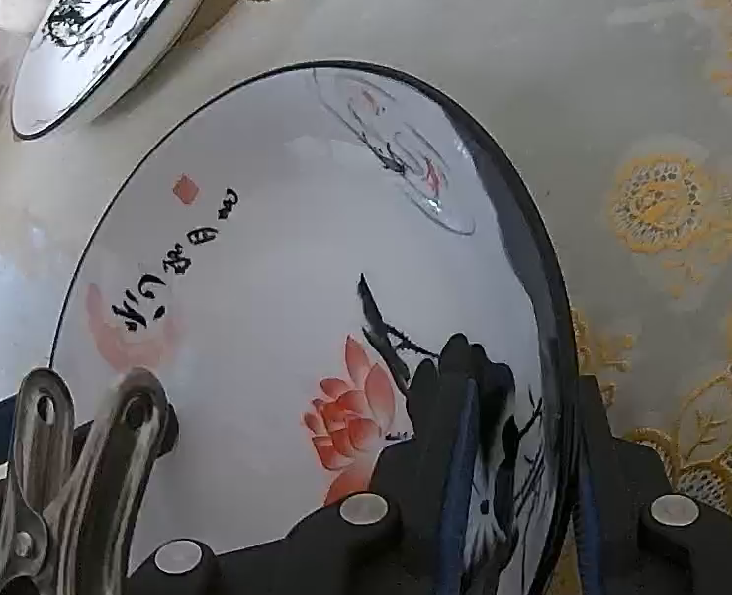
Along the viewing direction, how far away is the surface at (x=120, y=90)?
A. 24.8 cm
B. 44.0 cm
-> A
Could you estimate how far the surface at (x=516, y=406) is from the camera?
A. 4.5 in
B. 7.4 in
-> A
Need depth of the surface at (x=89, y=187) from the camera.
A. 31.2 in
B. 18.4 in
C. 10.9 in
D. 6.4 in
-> C
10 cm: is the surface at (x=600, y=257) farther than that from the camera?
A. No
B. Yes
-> B
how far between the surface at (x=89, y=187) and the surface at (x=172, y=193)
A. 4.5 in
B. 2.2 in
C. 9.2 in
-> A
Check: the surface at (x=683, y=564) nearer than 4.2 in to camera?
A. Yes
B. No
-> A
